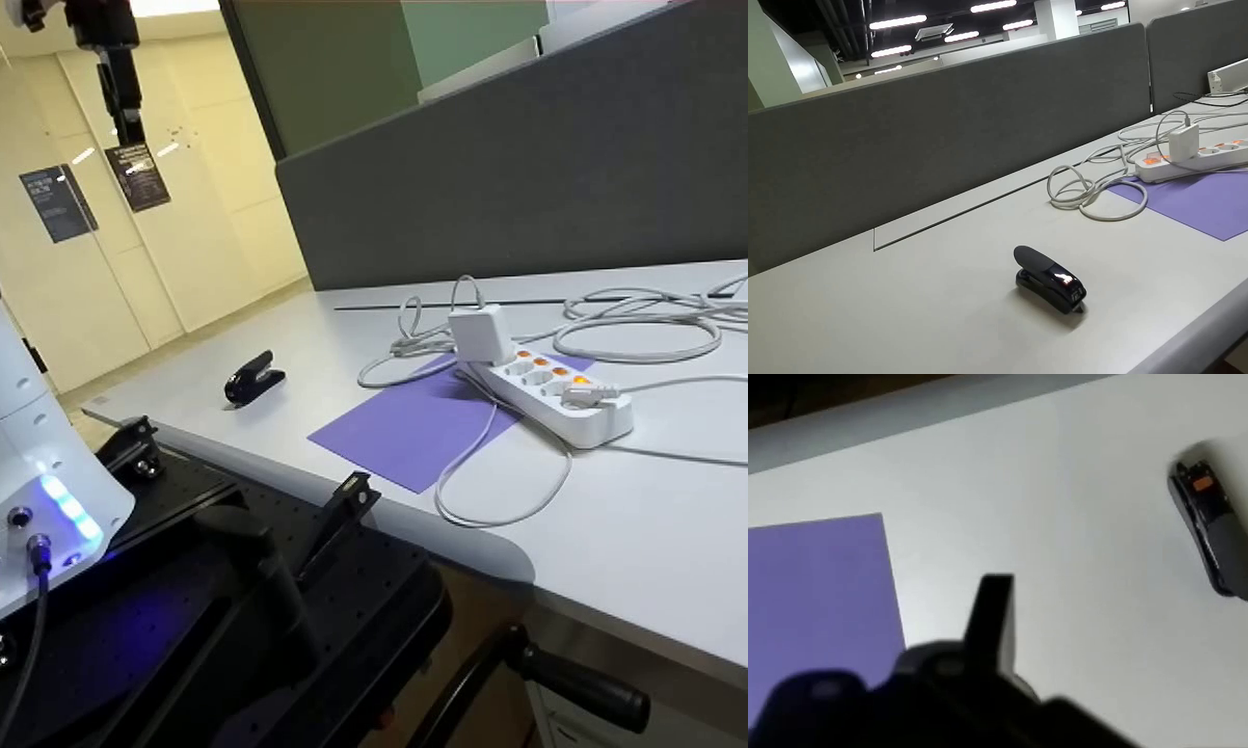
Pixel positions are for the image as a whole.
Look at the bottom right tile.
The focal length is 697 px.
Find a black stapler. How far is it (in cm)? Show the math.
Location: (1219, 533)
Endpoints: (1196, 540), (1241, 520)
Span in pixels = √((1241 - 1196)² + (540 - 520)²) = 49 px
Actual span ≈ 4.1 cm
Depth = focal length × actual span / span in pixels = 697 × 4.1 / 49 = 58.3 cm
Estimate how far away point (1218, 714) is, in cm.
66.0
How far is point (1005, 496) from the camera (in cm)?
59.9
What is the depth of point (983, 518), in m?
0.60
